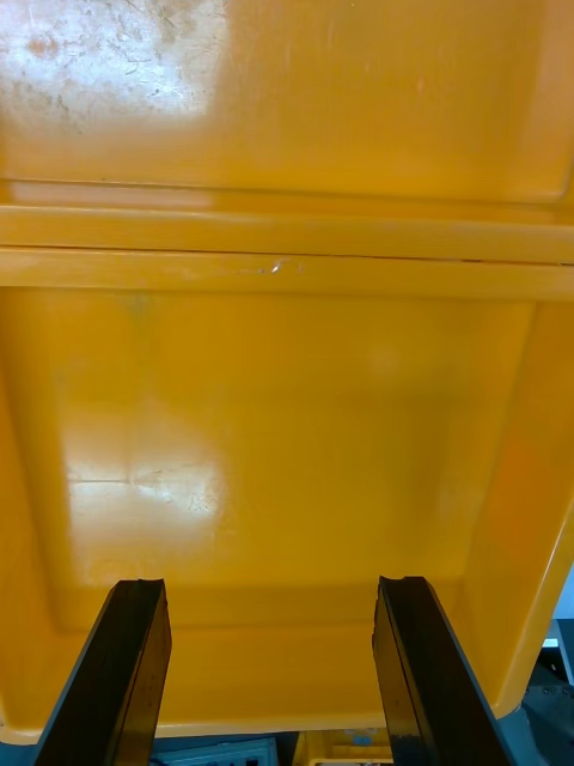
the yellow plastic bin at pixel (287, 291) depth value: 7.4 inches
